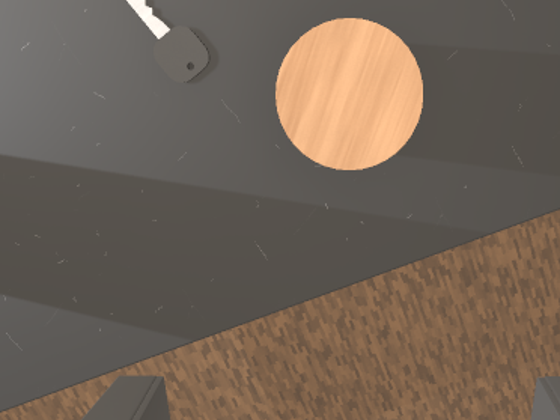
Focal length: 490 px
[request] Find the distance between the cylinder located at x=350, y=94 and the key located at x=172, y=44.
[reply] 12.3 centimeters
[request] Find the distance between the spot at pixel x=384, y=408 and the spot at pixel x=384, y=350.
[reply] 16.8 centimeters
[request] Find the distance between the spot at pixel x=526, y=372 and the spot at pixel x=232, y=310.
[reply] 114.4 centimeters
